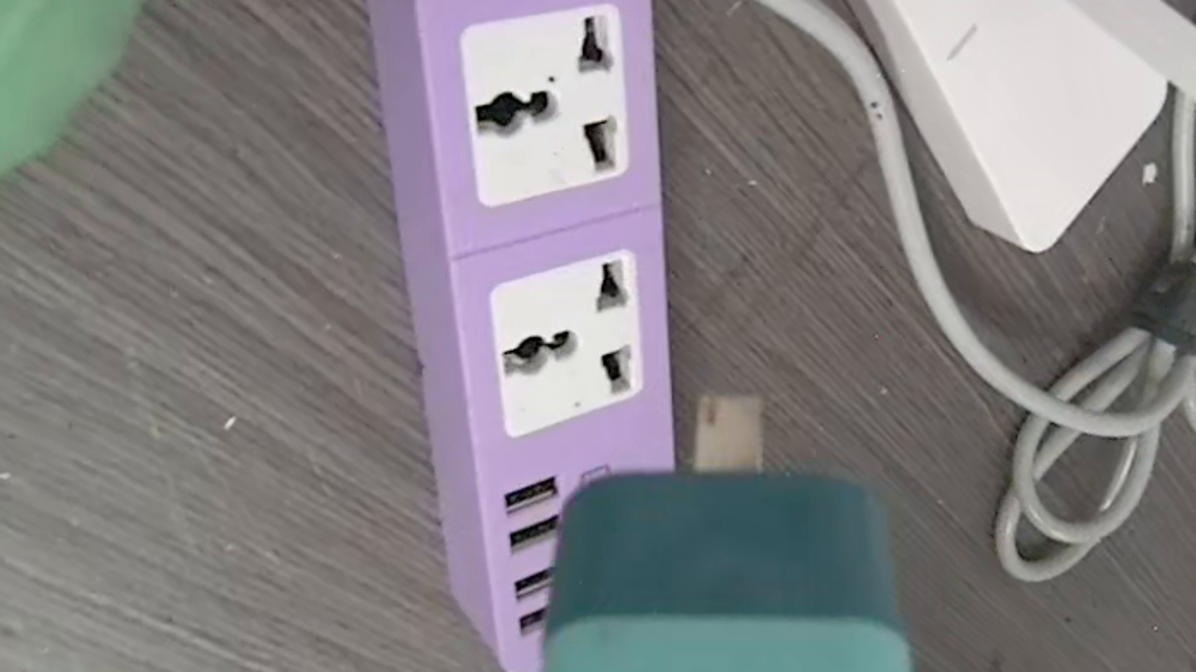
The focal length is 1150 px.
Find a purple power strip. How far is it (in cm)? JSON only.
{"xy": [506, 7], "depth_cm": 21.7}
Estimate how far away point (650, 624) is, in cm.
7.4
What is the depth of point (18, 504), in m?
0.228
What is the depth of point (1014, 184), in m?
0.324
